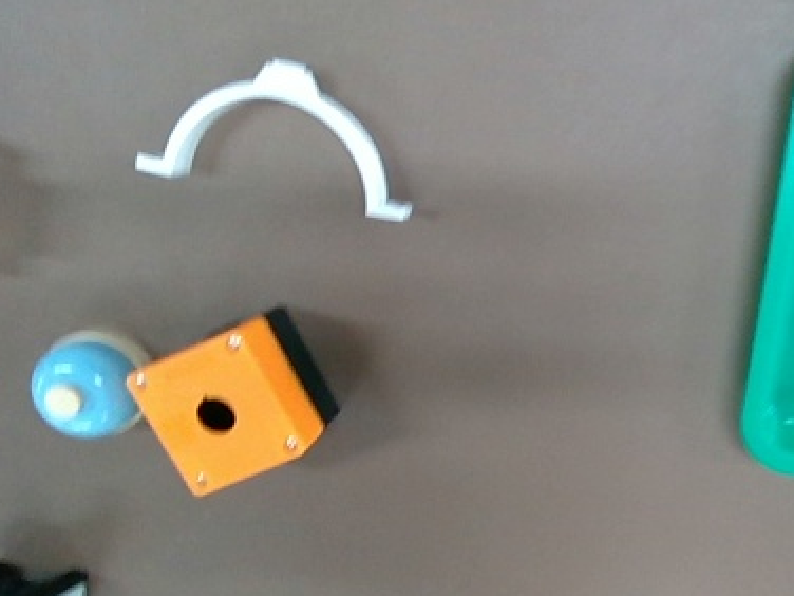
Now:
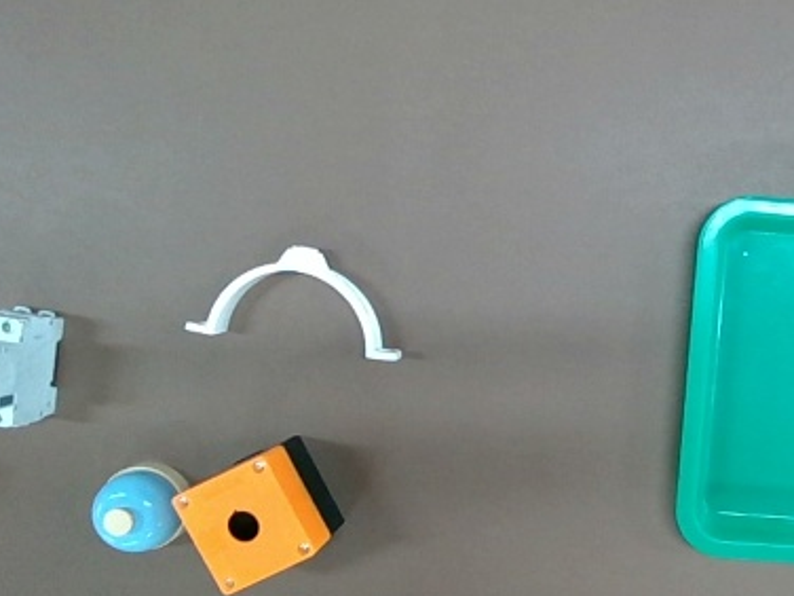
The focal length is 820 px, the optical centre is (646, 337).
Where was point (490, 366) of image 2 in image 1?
[522, 231]
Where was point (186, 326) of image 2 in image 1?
[138, 162]
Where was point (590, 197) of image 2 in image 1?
[658, 18]
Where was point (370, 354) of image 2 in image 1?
[372, 210]
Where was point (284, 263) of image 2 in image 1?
[261, 84]
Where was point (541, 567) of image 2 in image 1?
[574, 473]
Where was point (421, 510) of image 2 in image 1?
[432, 401]
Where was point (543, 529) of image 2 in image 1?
[578, 430]
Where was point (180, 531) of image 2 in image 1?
[139, 417]
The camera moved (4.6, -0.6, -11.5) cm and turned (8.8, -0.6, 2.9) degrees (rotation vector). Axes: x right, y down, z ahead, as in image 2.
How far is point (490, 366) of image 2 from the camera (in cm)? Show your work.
Same point in image 1: (522, 231)
Lens distortion: small
Corrected for the turn = (522, 231) rotated by (-8.8, 0.6, -2.9) degrees = (530, 364)
Disparity in x = 530 - 490 = 40 px
Pixels from centre = 530 - 646 = -116 px
Depth = (focal length * move right - pixels from centre * move ahead) / disparity = (820 * 4.6 - (-116) * (-11.5)) / 40 = (3772 - 1334) / 40 = 2438 / 40 = 61.0 cm
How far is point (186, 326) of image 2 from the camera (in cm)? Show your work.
Same point in image 1: (138, 162)
Lens distortion: small
Corrected for the turn = (138, 162) rotated by (-8.8, 0.6, -2.9) degrees = (154, 316)
Disparity in x = 154 - 186 = -32 px
Pixels from centre = 154 - 646 = -492 px
Depth = (focal length * move right - pixels from centre * move ahead) / disparity = (820 * 4.6 - (-492) * (-11.5)) / (-32) = (3772 - 5658) / (-32) = -1886 / (-32) = 58.9 cm
